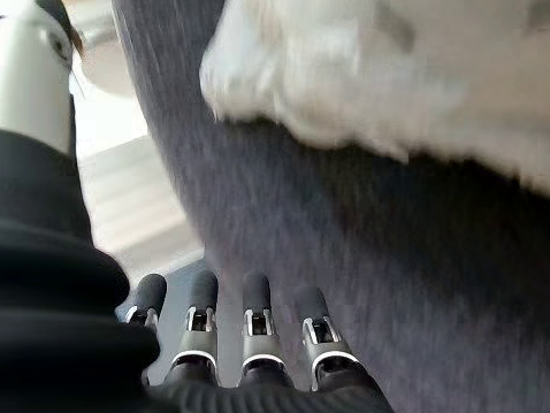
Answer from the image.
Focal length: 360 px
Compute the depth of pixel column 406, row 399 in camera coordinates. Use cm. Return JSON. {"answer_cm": 27.2}
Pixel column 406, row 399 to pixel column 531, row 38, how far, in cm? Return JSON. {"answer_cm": 22.9}
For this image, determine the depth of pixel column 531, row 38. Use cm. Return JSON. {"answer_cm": 16.1}
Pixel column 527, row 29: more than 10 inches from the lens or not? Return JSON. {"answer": false}
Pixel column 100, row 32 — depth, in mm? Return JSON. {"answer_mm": 1258}
